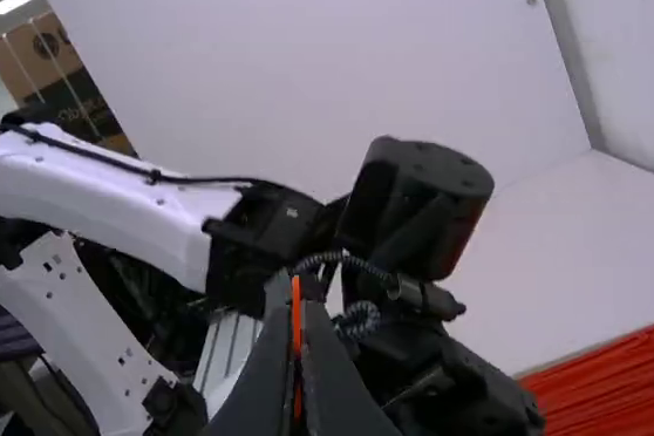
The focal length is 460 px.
- Q: fingertip offset to the thin orange strip near [297, 313] in gripper frame? Answer in cm. Number only. Positive means left and down and forward.
= 0.0, -0.9, -0.5
